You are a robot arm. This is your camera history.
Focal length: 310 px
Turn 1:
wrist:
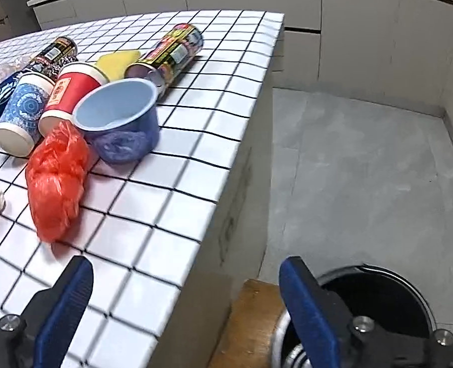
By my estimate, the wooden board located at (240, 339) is 1.9 ft from the camera.
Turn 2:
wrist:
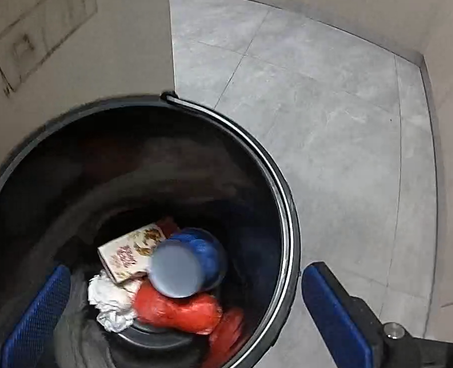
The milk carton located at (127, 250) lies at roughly 1.2 ft from the camera.
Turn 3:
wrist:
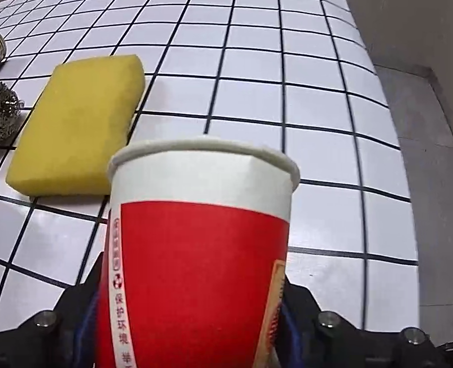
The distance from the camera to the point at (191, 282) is 0.2 ft.
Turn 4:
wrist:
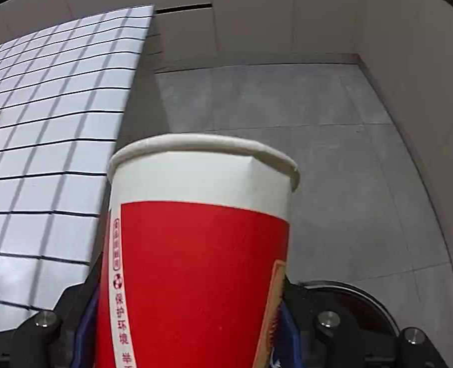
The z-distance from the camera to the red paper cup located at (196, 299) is 0.2 ft.
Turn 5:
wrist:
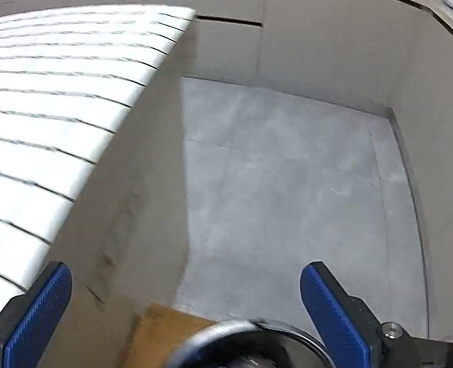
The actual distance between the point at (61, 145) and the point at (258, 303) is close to 3.1 ft.
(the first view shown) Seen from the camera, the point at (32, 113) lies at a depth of 0.9 ft.
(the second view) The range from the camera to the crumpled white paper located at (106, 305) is 1.2 ft.
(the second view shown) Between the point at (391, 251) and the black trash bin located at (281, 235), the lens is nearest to the black trash bin located at (281, 235).
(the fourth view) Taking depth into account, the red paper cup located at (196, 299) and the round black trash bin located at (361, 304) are 1.2 ft apart.
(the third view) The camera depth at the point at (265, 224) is 0.3 ft.
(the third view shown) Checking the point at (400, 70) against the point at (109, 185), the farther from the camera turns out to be the point at (400, 70).
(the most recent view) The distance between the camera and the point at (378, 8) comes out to 4.0 ft.
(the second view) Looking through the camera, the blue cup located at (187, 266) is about 1.1 ft away.
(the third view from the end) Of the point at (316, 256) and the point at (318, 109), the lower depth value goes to the point at (316, 256).
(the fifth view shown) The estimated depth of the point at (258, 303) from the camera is 3.3 ft.
